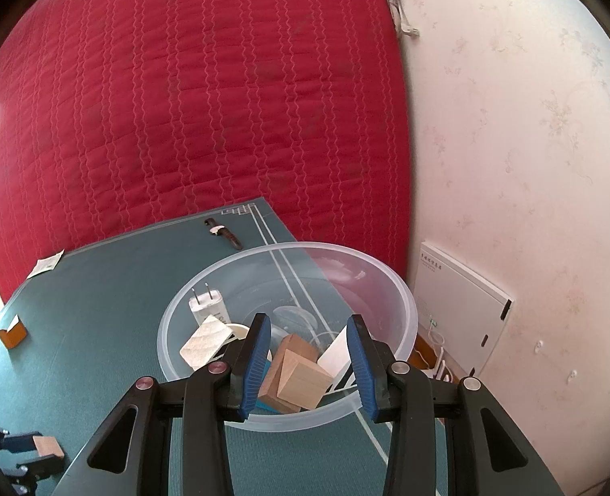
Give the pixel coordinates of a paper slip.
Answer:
(46, 264)

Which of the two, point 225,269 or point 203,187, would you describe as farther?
point 203,187

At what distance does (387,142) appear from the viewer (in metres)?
0.683

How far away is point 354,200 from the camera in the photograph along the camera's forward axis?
71.9 centimetres

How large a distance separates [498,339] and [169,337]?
2.495 ft

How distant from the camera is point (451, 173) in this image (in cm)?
61.5

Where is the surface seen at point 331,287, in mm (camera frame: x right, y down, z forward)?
(30, 44, 274)

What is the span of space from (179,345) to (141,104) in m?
0.599

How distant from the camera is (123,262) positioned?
383mm

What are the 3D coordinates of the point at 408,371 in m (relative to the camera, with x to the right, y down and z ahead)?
(0.035, 0.041, 0.071)

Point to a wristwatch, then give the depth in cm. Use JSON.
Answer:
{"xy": [224, 232], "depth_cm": 41.0}

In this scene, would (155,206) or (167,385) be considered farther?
(155,206)

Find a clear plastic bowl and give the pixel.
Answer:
(383, 301)

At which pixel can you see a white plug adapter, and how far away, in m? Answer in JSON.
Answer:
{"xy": [207, 305], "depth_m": 0.195}

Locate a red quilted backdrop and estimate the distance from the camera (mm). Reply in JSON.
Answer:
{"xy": [185, 103], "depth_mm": 488}

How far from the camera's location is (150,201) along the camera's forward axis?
54.9cm

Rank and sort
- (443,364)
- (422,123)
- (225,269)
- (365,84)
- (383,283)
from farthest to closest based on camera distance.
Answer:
(443,364) > (422,123) > (365,84) > (225,269) > (383,283)

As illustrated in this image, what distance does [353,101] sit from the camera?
605 millimetres

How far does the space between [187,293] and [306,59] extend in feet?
2.069

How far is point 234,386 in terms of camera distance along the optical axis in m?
0.069

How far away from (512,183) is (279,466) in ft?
2.177

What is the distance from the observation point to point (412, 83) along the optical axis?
0.630 m
